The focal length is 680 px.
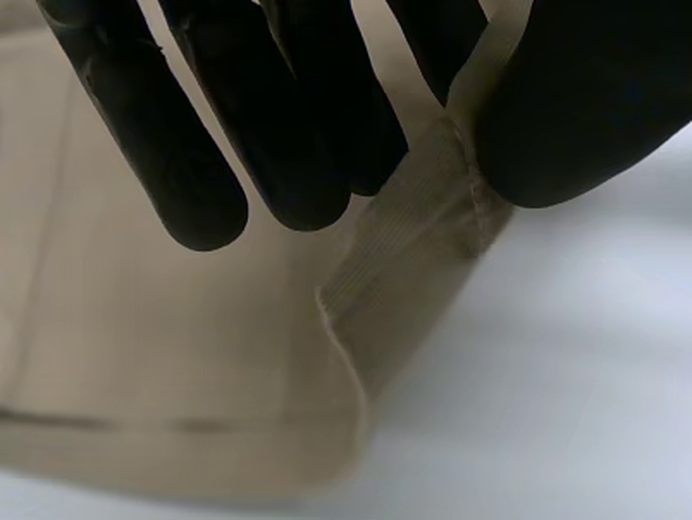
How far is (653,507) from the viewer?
0.200m

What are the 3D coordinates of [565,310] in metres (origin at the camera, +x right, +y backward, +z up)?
(0.076, -0.230, -0.017)

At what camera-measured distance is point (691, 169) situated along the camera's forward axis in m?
0.239

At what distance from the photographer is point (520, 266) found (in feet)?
0.786

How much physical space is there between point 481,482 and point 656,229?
0.352 ft

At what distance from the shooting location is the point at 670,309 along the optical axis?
0.222 metres

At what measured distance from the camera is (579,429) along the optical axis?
8.43 inches

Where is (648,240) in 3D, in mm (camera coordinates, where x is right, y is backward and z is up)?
(107, -233, 7)

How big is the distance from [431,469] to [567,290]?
77mm

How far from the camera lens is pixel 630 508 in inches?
7.93

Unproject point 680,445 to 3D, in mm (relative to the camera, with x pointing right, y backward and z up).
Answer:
(104, -204, -57)

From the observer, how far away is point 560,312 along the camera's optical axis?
230 millimetres

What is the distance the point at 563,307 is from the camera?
231 mm

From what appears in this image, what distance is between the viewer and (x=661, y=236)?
232 mm
